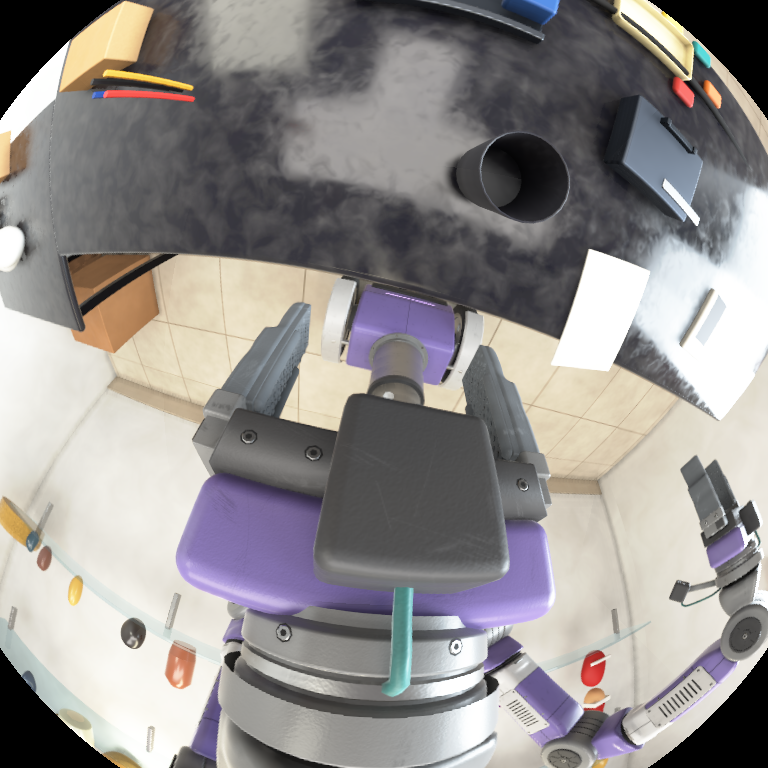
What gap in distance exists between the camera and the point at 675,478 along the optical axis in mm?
1209

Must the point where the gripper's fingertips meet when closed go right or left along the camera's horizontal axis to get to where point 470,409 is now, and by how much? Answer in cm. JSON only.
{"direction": "right", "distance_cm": 4.1}

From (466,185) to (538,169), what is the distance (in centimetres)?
8.8

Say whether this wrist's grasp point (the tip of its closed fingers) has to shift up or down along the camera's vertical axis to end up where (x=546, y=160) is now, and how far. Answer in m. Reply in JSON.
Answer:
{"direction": "up", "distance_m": 0.199}

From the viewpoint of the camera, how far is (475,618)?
0.145ft

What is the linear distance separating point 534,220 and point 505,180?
130mm

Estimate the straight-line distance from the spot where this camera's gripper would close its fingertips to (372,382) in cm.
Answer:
60.3

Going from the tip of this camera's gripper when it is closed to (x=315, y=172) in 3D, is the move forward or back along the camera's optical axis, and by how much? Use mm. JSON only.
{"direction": "forward", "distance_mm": 132}

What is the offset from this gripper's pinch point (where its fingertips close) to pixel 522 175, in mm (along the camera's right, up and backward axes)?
(172, 243, -102)

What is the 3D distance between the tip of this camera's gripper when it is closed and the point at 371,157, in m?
0.289

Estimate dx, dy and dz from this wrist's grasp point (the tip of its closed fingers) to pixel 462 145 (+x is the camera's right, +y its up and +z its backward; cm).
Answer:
(9.3, 27.4, -9.5)

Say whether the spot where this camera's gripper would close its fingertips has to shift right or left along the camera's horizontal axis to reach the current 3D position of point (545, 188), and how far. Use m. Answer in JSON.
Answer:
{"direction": "right", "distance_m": 0.167}

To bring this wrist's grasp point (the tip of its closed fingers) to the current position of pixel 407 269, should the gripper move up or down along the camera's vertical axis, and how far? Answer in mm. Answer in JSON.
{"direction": "up", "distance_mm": 139}

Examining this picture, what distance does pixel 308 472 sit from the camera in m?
0.064

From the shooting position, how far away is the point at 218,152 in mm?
257

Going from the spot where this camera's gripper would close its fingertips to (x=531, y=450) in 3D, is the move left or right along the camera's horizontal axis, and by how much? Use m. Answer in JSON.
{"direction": "right", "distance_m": 0.053}

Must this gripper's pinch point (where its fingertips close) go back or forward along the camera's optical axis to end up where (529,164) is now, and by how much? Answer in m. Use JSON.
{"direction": "forward", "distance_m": 0.066}

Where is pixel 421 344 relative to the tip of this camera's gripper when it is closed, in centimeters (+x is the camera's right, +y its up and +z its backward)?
(11.4, 10.2, -72.3)

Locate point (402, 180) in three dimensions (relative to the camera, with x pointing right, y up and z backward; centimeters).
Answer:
(2.4, 25.9, -29.3)

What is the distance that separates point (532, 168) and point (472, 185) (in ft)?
0.318
